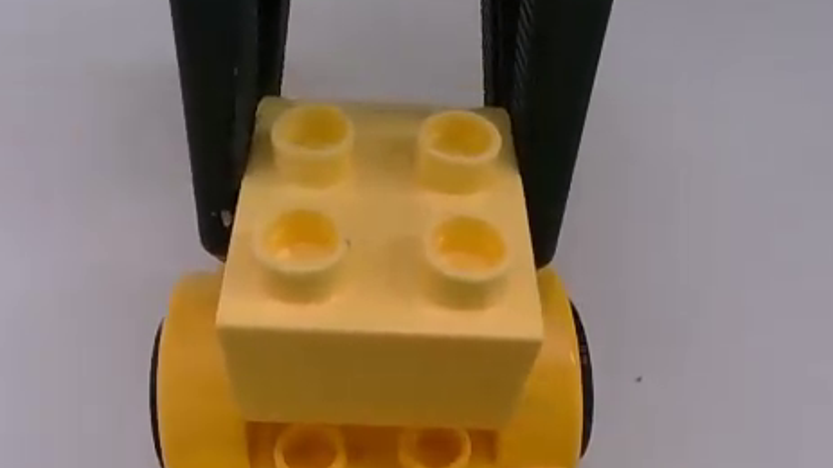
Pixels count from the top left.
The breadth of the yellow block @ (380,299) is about 3.2 cm.
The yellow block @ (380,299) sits 7.1 cm from the camera.
